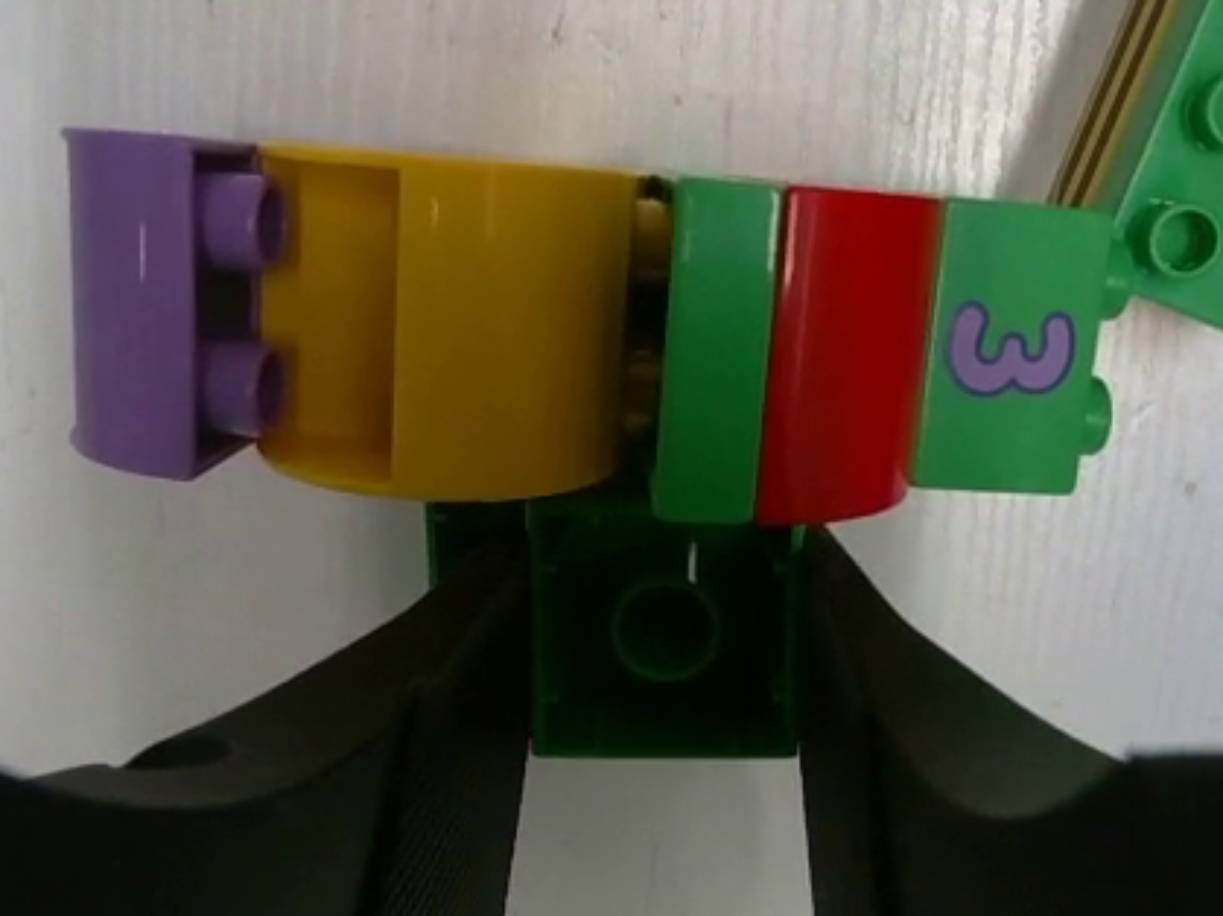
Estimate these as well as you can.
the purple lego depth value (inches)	4
